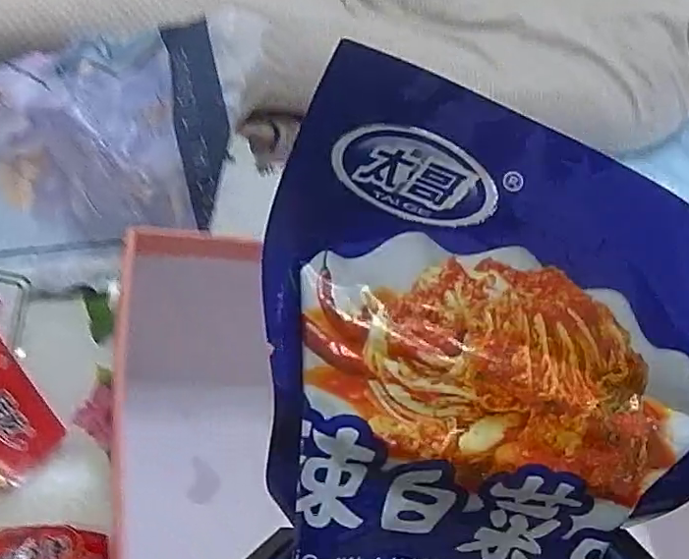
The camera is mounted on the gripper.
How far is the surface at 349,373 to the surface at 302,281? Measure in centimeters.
2 centimeters
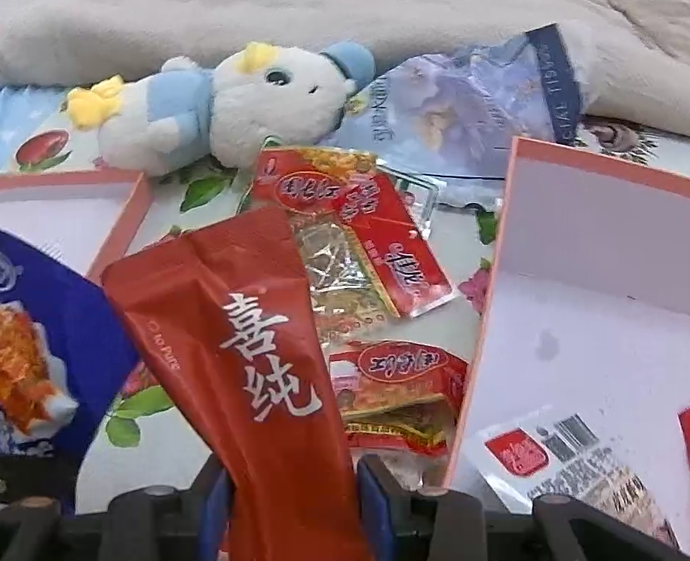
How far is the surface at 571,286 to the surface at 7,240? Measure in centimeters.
37 centimeters
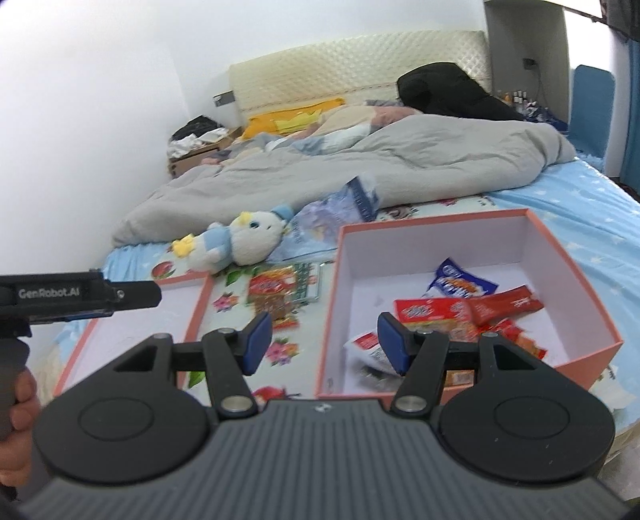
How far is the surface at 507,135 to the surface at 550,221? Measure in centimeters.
34 centimeters
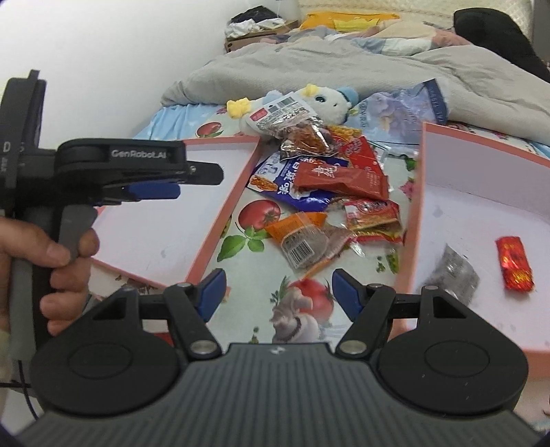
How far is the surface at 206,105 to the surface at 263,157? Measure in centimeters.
40 centimeters
